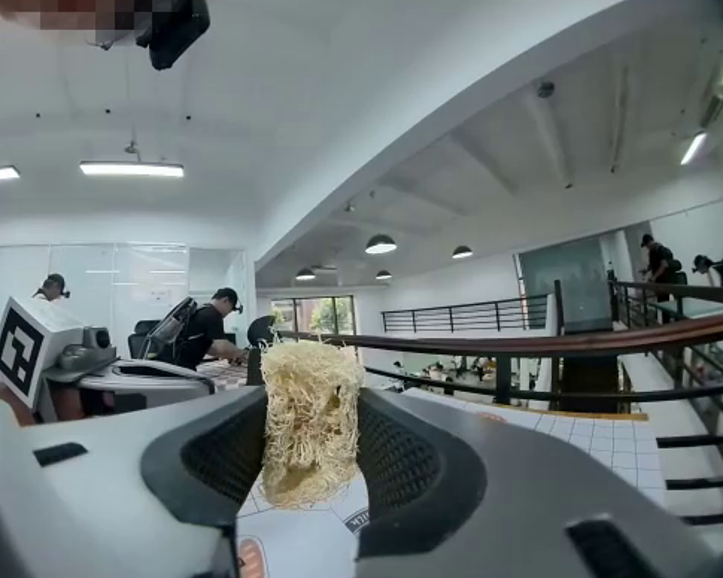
Input: Depth comparison between the point at (118, 180) and the point at (331, 231): which is farther?
1. the point at (331, 231) 2. the point at (118, 180)
Output: 1
Input: From the camera's point of view, is the point at (465, 207) or the point at (251, 119) farther away?
1. the point at (465, 207) 2. the point at (251, 119)
Output: 1
Input: I want to know how far the point at (191, 180) is from the camera.
1. 8.9 ft 2. 17.9 ft
Output: 1
Input: Between the point at (266, 398) and the point at (313, 186), how much farther out is the latter?
1. 4.3 ft 2. 3.0 ft 3. 9.3 ft 4. 6.3 ft
Output: 4
Input: Let me check the distance from the point at (251, 119) to the point at (266, 398).
1. 5.3 ft 2. 2.5 ft 3. 11.3 ft
Output: 3
